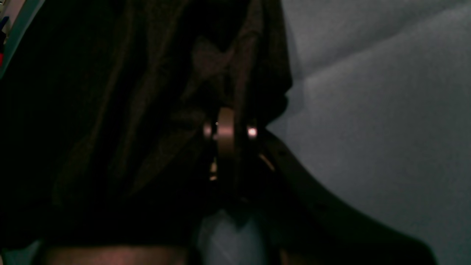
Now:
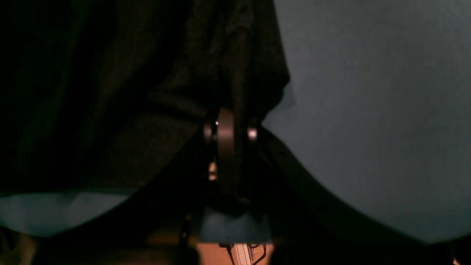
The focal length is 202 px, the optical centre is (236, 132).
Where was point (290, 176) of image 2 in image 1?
on the gripper
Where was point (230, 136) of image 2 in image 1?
moved
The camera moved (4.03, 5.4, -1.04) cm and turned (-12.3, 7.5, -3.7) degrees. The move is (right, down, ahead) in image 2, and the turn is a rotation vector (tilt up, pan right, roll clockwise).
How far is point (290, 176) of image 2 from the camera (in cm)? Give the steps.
Same point in image 1: it moves with the camera, so can't triangulate
Depth by eye ≈ 6.8 cm
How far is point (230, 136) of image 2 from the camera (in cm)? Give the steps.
Same point in image 1: it moved, so can't triangulate
Depth by eye ≈ 9.4 cm
